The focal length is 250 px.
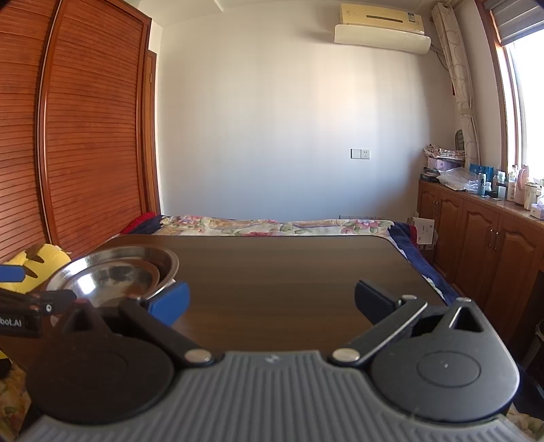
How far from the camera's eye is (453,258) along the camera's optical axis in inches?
56.48

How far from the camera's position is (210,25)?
1885mm

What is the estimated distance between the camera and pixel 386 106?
6.278 ft

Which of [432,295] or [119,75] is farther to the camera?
[119,75]

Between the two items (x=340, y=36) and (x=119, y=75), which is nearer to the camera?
(x=119, y=75)

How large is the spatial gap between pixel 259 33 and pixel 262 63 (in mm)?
343

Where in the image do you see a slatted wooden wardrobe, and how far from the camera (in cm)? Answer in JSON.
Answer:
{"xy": [85, 136], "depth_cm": 85.8}

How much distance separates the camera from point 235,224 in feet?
5.096

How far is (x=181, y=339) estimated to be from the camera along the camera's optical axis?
0.063m

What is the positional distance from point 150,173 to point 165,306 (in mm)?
2431

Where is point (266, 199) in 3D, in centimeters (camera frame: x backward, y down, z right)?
(-228.9, -21.9, -7.0)

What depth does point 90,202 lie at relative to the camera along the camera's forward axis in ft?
3.091

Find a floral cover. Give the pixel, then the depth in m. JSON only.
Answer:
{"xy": [272, 226], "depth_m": 1.498}

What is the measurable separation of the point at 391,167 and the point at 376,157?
16.9 centimetres

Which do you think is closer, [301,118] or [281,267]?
[281,267]

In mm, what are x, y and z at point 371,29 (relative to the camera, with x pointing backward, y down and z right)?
(-1500, -1606, 800)

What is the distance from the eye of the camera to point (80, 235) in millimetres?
879

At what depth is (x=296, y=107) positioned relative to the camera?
2.035m

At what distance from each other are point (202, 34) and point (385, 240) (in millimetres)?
2564
